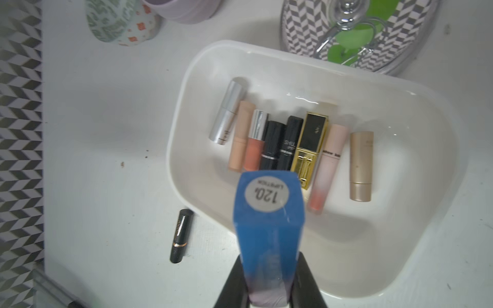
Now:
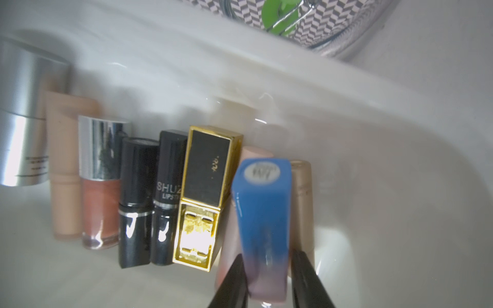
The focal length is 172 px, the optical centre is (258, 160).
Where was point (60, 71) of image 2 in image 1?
[243, 92]
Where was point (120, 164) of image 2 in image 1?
[265, 133]
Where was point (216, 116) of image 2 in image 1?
[315, 110]
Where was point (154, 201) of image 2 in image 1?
[281, 150]
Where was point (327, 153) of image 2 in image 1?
[383, 128]
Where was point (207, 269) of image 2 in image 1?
[307, 188]
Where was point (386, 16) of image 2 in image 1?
[418, 53]
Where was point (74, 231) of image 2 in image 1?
[238, 167]
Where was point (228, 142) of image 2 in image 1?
[325, 118]
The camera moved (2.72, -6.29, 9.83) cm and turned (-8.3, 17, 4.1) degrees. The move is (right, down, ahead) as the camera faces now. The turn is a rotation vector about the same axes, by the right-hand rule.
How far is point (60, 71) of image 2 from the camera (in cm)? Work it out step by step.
In image 1: (243, 92)
Lens distortion: small, but non-square pixels can throw off triangulation
Depth: about 9.9 cm
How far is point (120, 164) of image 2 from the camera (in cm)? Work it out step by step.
In image 1: (265, 133)
Lens distortion: small
With the camera's turn undone = (265, 133) rotated by (8.3, -17, -4.1) degrees = (209, 107)
Disparity in x = 209 - 120 = 89 px
Pixels from centre = 209 - 258 = -49 px
Depth = (focal length * move right - pixels from centre * move ahead) / disparity = (172 * 2.72 - (-49) * 9.83) / 89 = (467.84 - (-481.67)) / 89 = 949.51 / 89 = 10.7 cm
